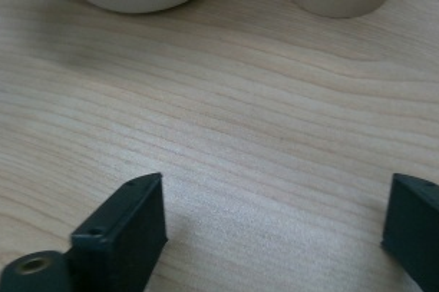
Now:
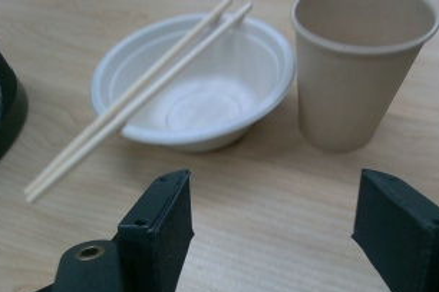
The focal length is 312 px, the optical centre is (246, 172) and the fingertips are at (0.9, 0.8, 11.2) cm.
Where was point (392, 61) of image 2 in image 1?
out of view
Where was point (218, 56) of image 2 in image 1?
out of view
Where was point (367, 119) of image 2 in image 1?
out of view
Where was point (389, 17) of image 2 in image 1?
out of view
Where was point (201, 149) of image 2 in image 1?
[143, 10]
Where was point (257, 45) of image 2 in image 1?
out of view
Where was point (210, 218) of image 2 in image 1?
[149, 97]
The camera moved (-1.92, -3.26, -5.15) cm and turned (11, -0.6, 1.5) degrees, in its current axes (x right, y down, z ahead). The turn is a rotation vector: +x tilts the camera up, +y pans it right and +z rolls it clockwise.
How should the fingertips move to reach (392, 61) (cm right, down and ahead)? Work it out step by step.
In image 1: out of view, so can't triangulate
Depth ≈ 15.2 cm
Right of the camera = (x - centre x) × depth / focal length = (392 - 246) × 15.2 / 312 = 7.1 cm
Down from the camera = (y - centre y) × depth / focal length = (61 - 172) × 15.2 / 312 = -5.4 cm
From the fingertips = (right, down, depth) - fingertips = (7.1, -5.4, 15.2) - (0.9, 0.8, 11.2) = (6.2, -6.2, 4.0) cm
Between the fingers? no
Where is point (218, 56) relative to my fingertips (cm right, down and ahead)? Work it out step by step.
In image 1: out of view, so can't triangulate
Depth ≈ 24.6 cm
Right of the camera = (x - centre x) × depth / focal length = (218 - 246) × 24.6 / 312 = -2.2 cm
Down from the camera = (y - centre y) × depth / focal length = (56 - 172) × 24.6 / 312 = -9.1 cm
From the fingertips = (right, down, depth) - fingertips = (-2.2, -9.1, 24.6) - (0.9, 0.8, 11.2) = (-3.1, -9.9, 13.4) cm
Between the fingers? no
